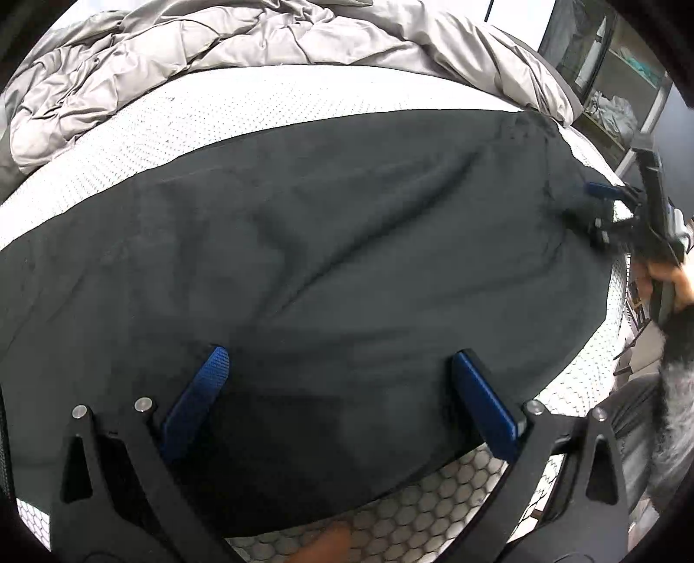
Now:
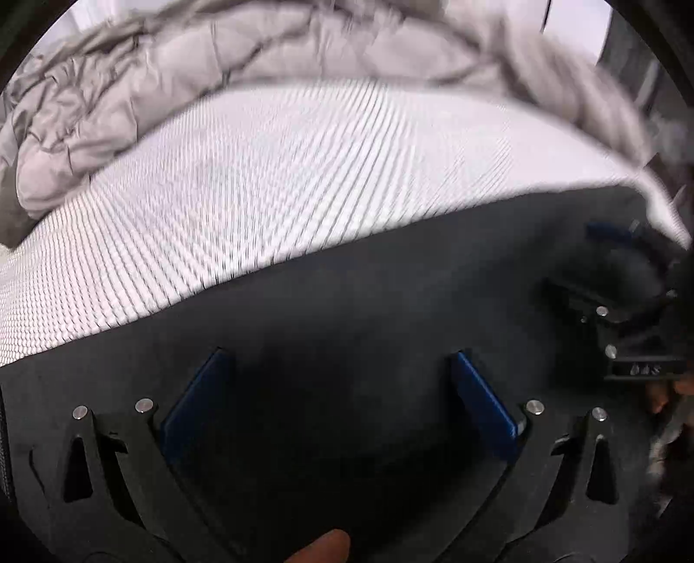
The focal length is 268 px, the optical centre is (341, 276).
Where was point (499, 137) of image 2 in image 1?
[402, 89]
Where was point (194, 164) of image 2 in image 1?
[168, 113]
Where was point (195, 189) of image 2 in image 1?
[170, 124]
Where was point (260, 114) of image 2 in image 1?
[216, 84]
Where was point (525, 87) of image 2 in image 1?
[445, 61]
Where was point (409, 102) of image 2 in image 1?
[331, 72]
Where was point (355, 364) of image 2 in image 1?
[267, 172]
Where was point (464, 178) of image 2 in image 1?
[360, 106]
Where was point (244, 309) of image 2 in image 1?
[201, 158]
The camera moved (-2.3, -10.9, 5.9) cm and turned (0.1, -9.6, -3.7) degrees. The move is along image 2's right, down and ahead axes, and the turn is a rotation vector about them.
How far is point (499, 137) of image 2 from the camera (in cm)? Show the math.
Match in image 1: (402, 89)
Lens distortion: too large to triangulate
Depth ≈ 23.5 cm
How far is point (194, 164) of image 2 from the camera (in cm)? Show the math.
Match in image 1: (168, 113)
Lens distortion: too large to triangulate
Depth ≈ 20.4 cm
